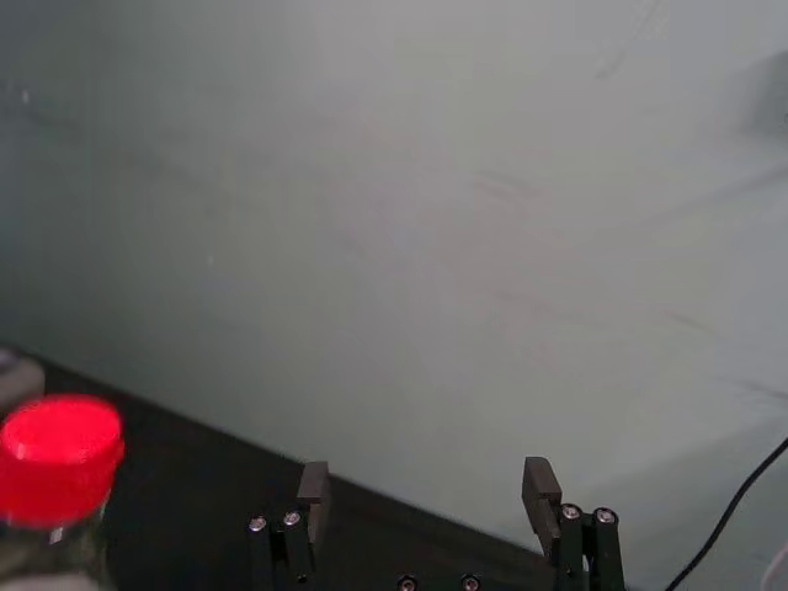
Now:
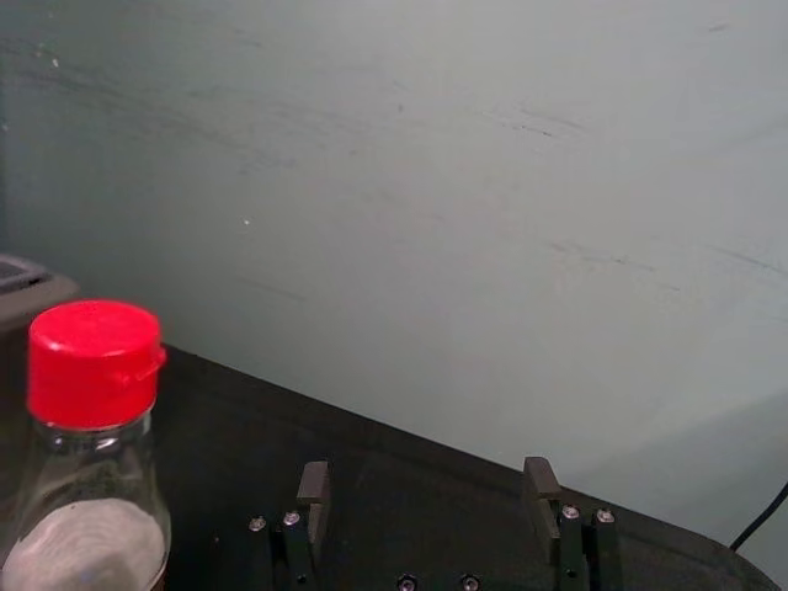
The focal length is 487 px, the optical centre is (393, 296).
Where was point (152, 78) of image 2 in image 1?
[124, 118]
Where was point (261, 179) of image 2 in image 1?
[228, 221]
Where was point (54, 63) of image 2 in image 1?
[25, 97]
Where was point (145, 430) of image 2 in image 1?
[101, 517]
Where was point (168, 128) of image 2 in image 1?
[137, 167]
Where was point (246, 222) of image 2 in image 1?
[212, 261]
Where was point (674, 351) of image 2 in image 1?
[617, 400]
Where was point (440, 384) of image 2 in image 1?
[397, 426]
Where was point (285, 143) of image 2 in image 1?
[253, 188]
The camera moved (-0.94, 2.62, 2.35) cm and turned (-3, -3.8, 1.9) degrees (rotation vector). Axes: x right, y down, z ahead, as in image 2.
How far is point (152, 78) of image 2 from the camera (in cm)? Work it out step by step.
Same point in image 1: (124, 118)
Lens distortion: small
Without the rotation = (124, 118) rotated by (3, 3.8, -1.9) degrees = (154, 104)
Shift in y = 104 − 78 = 26 px
Pixels from centre = 104 − 296 = -192 px
Depth = (focal length × move down − pixels from centre × move ahead) / shift = (487 × 2.62 − (-192) × 2.35) / 26 = (1275.94 − (-451.2)) / 26 = 1727.14 / 26 = 66.4 cm
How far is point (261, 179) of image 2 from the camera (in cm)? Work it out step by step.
Same point in image 1: (228, 221)
Lens distortion: small
Without the rotation = (228, 221) rotated by (3, 3.8, -1.9) degrees = (259, 201)
Shift in y = 201 − 179 = 22 px
Pixels from centre = 201 − 296 = -95 px
Depth = (focal length × move down − pixels from centre × move ahead) / shift = (487 × 2.62 − (-95) × 2.35) / 22 = (1275.94 − (-223.25)) / 22 = 1499.19 / 22 = 68.1 cm
